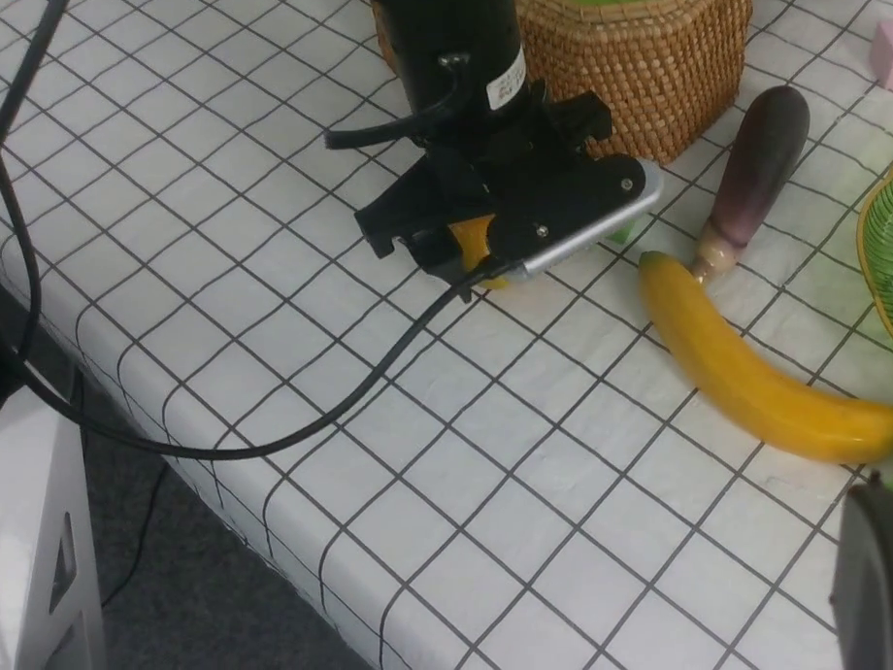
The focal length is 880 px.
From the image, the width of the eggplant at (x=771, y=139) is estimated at 3.7 centimeters.
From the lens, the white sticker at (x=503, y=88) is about 39.8 centimeters away.
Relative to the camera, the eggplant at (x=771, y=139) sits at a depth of 56.9 centimeters.
